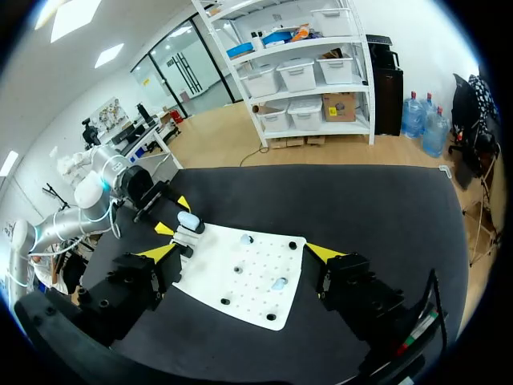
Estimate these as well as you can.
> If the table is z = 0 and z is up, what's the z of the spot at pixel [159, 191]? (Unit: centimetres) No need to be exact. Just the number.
10
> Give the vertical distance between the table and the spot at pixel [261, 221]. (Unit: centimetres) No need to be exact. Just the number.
0
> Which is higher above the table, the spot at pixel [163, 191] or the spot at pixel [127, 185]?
spot at pixel [127, 185]
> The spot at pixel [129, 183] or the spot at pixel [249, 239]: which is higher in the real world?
spot at pixel [129, 183]
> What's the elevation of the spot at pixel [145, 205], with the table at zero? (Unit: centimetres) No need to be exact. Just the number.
10
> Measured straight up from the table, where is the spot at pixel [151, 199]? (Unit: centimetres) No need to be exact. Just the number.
10
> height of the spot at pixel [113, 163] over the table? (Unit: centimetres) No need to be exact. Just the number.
21
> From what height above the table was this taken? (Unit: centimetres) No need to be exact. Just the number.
27
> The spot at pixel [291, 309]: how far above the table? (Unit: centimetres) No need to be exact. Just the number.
0
